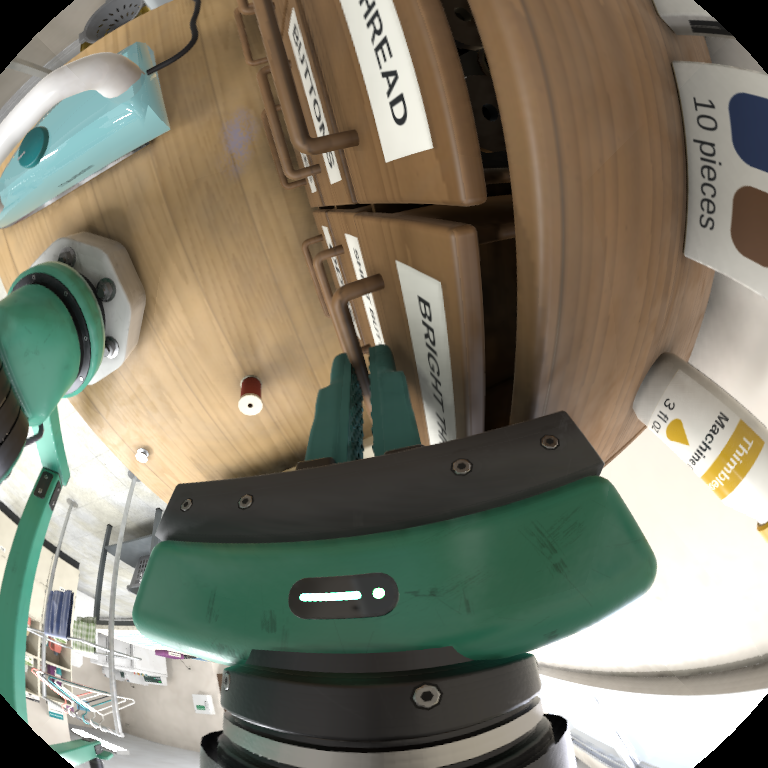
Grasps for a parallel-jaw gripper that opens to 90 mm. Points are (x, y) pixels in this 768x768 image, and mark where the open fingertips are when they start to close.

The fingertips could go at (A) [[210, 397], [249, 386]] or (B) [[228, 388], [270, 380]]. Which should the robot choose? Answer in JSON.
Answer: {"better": "B", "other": "finger_hits_object"}

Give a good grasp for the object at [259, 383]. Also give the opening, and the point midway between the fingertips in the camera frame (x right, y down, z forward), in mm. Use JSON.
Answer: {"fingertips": [[231, 389], [270, 391]], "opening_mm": 51, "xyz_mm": [-167, 8, 348]}

